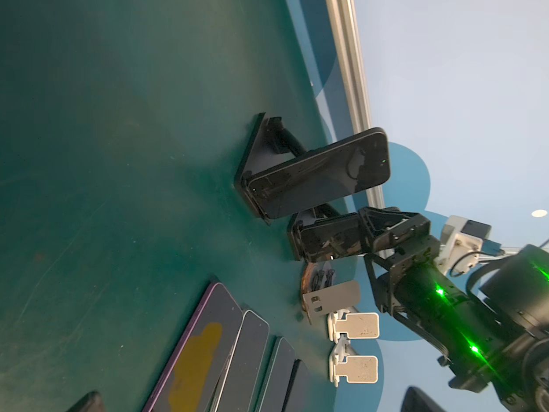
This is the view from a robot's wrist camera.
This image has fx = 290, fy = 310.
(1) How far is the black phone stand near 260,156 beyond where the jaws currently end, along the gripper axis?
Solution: around 11.4 in
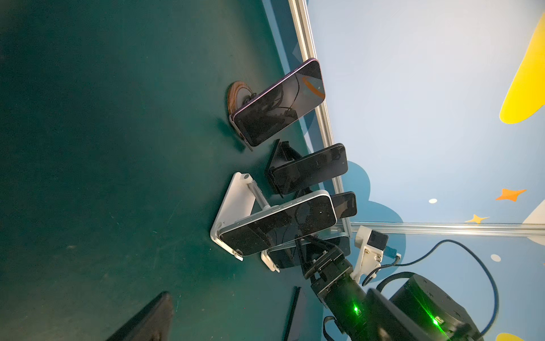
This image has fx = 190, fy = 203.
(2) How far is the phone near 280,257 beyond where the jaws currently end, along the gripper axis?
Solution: around 7.9 in
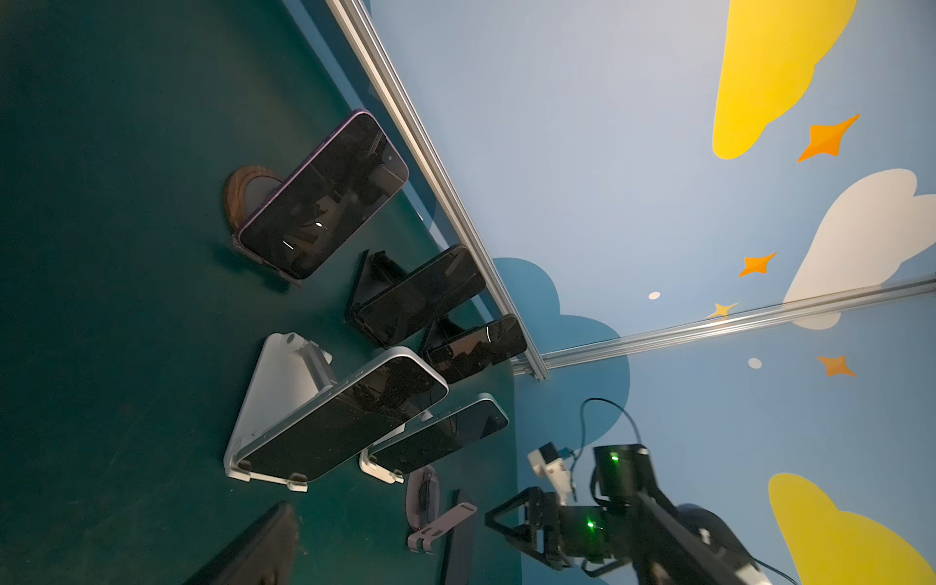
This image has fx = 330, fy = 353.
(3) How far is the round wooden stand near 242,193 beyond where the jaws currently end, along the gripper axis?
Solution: around 9.0 in
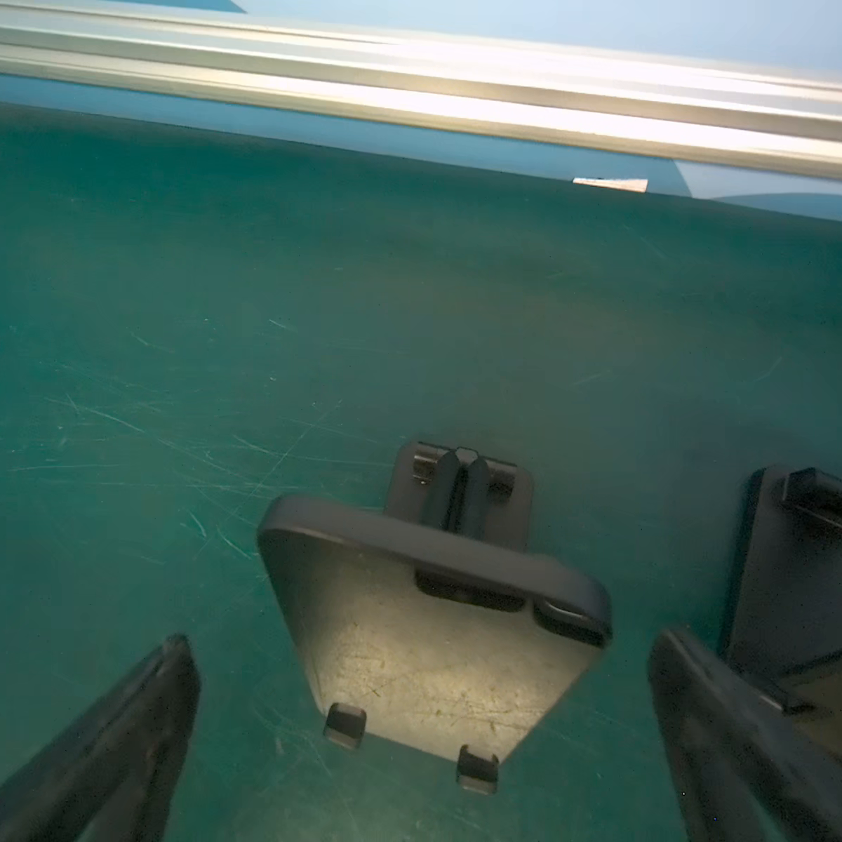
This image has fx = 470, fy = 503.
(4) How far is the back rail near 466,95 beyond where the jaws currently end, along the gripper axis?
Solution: around 9.2 in
